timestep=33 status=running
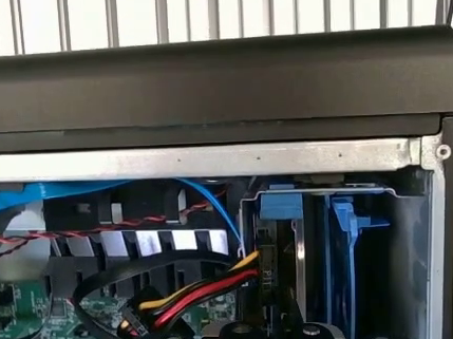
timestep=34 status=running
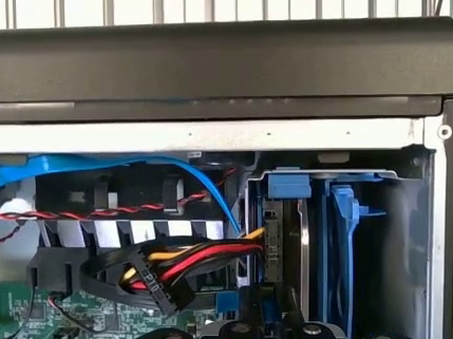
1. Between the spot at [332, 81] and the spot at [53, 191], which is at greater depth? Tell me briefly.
The spot at [53, 191] lies farther out.
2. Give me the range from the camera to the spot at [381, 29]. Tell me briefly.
Maybe 148 mm.
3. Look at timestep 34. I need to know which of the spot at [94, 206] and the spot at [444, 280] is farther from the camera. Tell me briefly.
The spot at [94, 206] is deeper.
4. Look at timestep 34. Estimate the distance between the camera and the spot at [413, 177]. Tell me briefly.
159 mm, roughly.
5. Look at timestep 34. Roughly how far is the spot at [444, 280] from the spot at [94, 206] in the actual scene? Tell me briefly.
~172 mm
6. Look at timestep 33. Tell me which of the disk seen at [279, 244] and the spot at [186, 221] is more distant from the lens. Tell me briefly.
The spot at [186, 221], by depth.
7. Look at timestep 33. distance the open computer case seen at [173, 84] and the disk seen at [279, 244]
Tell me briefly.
~74 mm
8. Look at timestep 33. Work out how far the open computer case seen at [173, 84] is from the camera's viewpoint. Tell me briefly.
It's 147 mm away.
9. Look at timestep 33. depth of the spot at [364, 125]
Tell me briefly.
The spot at [364, 125] sits about 139 mm away.
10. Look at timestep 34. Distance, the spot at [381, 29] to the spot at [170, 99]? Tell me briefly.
approx 79 mm
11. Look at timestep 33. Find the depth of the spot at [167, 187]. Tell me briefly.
Depth: 218 mm.
